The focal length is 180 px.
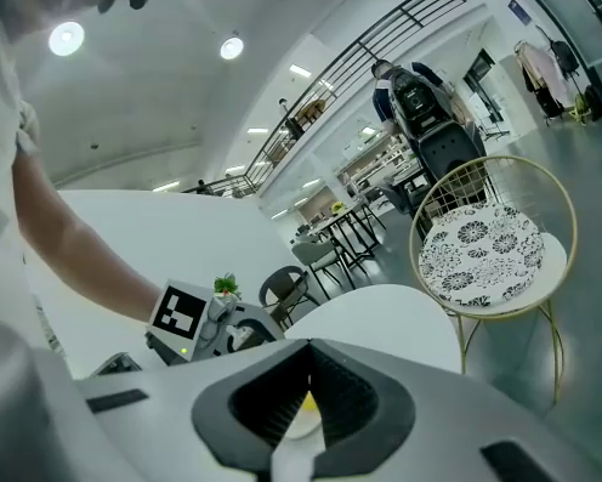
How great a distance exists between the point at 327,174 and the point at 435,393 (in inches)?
192.38

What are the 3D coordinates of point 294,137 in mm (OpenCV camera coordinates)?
(-202, -2765, 4614)

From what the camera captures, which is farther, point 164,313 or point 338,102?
point 338,102

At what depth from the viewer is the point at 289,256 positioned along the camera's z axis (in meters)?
3.605

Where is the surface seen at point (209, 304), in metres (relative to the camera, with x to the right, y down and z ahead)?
(-0.116, 0.078, 0.212)

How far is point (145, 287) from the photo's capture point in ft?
0.834

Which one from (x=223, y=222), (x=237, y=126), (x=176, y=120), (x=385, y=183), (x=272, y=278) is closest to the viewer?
(x=385, y=183)

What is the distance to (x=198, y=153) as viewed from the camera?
5207 mm

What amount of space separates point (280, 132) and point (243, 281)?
428.8cm

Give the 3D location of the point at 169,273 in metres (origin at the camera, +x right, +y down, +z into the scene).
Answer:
(-1.645, 0.387, 2.020)

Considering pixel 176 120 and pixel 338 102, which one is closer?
pixel 338 102

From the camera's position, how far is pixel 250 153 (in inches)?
229.00

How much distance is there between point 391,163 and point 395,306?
438.2cm

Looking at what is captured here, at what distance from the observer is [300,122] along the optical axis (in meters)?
4.548

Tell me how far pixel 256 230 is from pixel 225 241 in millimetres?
751

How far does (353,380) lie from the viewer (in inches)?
2.37

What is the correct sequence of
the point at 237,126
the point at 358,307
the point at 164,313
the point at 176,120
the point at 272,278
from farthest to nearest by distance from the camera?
1. the point at 237,126
2. the point at 176,120
3. the point at 272,278
4. the point at 358,307
5. the point at 164,313

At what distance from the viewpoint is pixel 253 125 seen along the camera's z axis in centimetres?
507.3

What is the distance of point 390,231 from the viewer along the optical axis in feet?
9.495

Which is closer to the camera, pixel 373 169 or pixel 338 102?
pixel 338 102

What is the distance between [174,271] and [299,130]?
4.384 meters

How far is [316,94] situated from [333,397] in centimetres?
540.1

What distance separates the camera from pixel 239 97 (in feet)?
13.601
